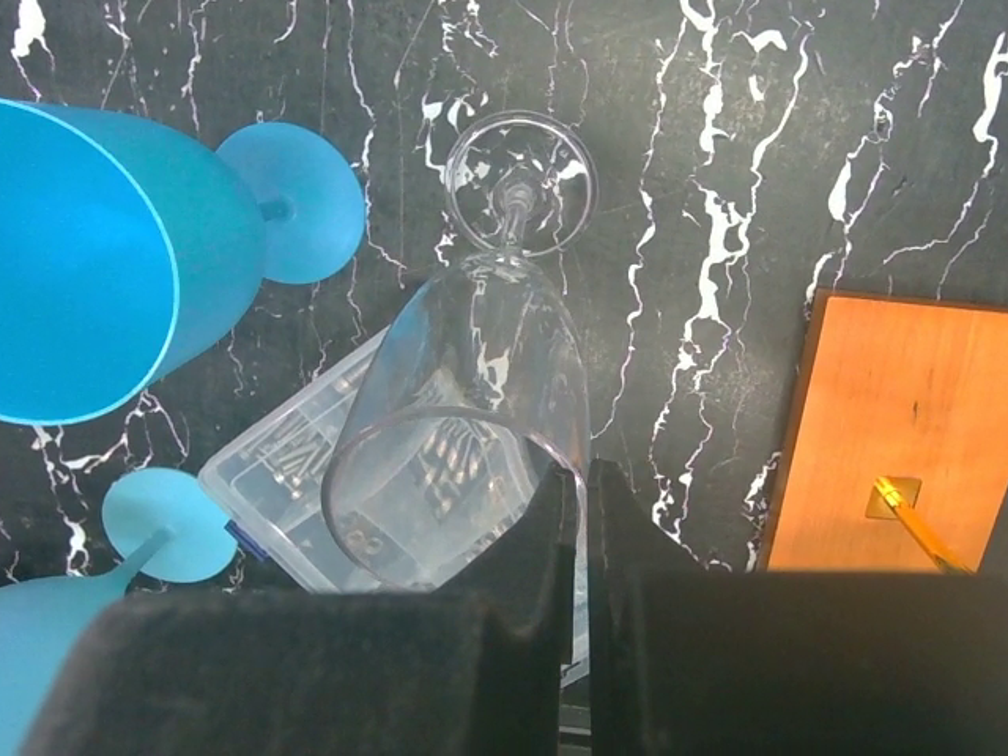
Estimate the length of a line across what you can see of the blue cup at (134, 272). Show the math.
Physical size ≈ 7.8 cm
Opposite edges: (123, 402), (149, 119)
Size in the image = √((149 − 123)² + (402 − 119)²) = 284 px
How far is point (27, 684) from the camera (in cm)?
24.7
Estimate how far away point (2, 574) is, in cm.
39.5
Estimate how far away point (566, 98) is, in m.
0.308
